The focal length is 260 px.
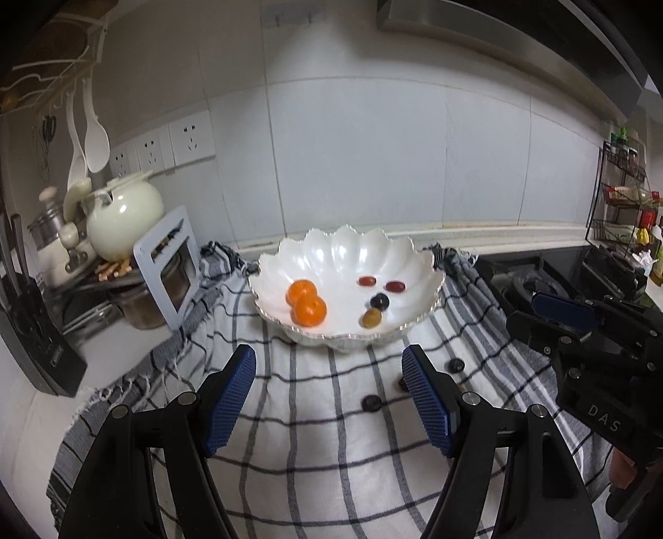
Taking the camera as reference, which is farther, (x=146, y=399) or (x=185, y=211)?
(x=185, y=211)

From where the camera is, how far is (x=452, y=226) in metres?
0.53

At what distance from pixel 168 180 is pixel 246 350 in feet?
1.52

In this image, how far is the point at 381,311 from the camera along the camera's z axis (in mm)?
370

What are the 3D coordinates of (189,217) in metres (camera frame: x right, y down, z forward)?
(-0.285, -0.130, 0.454)

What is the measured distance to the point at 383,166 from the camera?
17.36 inches

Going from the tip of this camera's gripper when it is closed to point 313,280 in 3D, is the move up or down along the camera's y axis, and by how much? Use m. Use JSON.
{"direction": "up", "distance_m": 0.037}

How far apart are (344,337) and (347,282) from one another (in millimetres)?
192

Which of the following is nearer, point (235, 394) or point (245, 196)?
point (235, 394)

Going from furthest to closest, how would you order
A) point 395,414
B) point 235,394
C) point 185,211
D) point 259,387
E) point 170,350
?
point 185,211 → point 170,350 → point 259,387 → point 395,414 → point 235,394

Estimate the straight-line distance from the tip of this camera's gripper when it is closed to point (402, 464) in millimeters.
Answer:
176

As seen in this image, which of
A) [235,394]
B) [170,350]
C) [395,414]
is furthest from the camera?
[170,350]

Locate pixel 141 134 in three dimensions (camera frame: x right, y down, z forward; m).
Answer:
(-0.362, -0.286, 0.332)

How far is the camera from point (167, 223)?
34.8 cm

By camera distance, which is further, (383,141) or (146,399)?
(383,141)

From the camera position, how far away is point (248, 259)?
50.4 centimetres

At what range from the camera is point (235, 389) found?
0.09 meters

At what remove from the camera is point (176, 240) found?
37.9cm

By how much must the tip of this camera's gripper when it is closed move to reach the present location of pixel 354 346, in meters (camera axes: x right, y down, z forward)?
(0.030, 0.039, 0.149)

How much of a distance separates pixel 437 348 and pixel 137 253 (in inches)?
16.58

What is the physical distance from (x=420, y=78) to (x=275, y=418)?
22.88 inches

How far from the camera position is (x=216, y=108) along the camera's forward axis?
0.34 meters

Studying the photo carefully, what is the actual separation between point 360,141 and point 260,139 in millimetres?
180

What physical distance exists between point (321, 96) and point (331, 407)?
0.47 m

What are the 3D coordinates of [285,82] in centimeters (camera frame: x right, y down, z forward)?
(-7.4, -34.0, 33.4)

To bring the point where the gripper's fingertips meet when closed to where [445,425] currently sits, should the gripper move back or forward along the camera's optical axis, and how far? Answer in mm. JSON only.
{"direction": "back", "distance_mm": 65}

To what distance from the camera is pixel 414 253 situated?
16.47 inches
